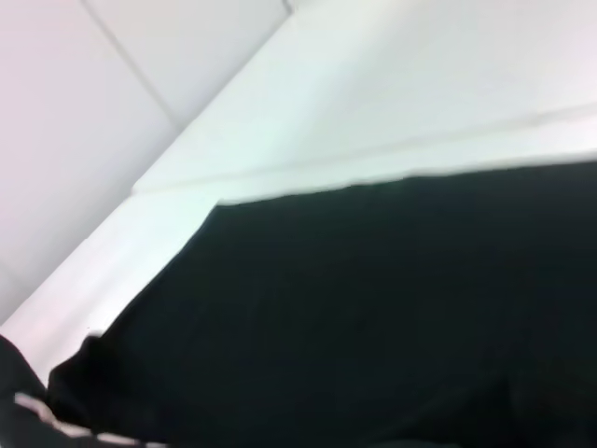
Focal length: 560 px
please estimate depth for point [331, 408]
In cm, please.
35.8 centimetres.
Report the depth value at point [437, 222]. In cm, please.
About 42.8 centimetres from the camera.
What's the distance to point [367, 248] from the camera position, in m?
Looks like 0.448 metres.
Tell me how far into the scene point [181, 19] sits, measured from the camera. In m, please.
Close to 1.075 metres.
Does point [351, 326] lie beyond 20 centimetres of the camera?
Yep.
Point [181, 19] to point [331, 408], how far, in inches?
About 35.9 inches apart.
